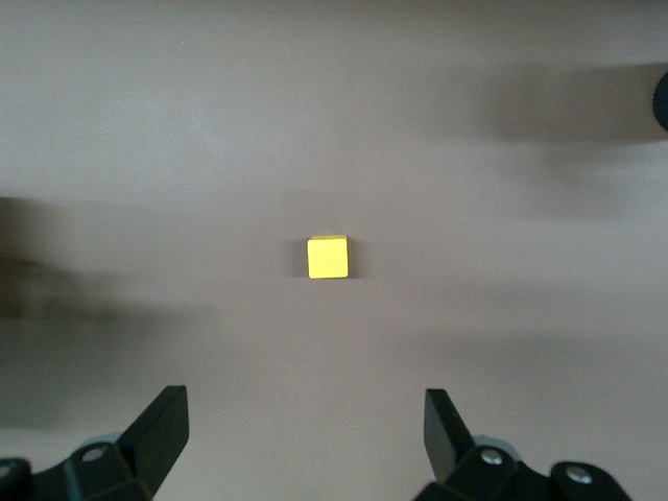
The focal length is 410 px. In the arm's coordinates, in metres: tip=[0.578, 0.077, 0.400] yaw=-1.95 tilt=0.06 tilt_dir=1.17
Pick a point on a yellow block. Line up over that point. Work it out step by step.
Yellow block: at (328, 251)
Going straight down, the gripper lands at: (342, 267)
Gap right in the image ≈ -0.018 m
Gap up in the image ≈ 0.021 m
Image right, in the arm's axes = (cos(yaw), sin(yaw)) = (cos(-1.95), sin(-1.95)) = (-0.370, -0.929)
Image up, in the arm's axes = (-sin(yaw), cos(yaw)) = (0.929, -0.370)
Move = gap right × image right + gap up × image up = -0.018 × (-0.370, -0.929) + 0.021 × (0.929, -0.370) = (0.026, 0.009) m
Goal = tip + move = (0.578, 0.077) + (0.026, 0.009) = (0.604, 0.086) m
Distance to move = √(0.026² + 0.009²) = 0.028 m
Lined up before moving (within 0.02 m)? 0.028 ≥ 0.02, so no
